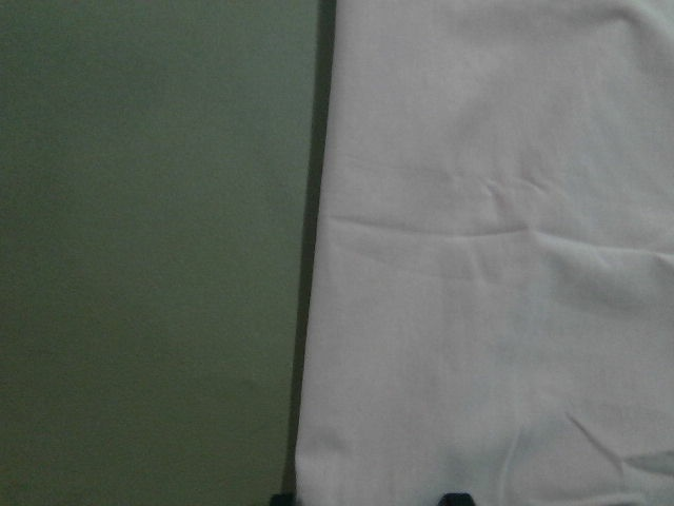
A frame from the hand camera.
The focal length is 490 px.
* **pixel <410, 42> depth (from camera) (mm):** 177
* **depth reading for pixel <132, 135> (mm):** 158
* **pixel <635, 395> depth value (mm):** 180
* **viewer distance to pixel <88, 471> (mm):** 147
* **lens-to-pixel <387, 347> distance (mm):** 163
* **pixel <457, 456> distance from lens (mm):** 159
* **viewer distance to pixel <121, 292> (mm):** 153
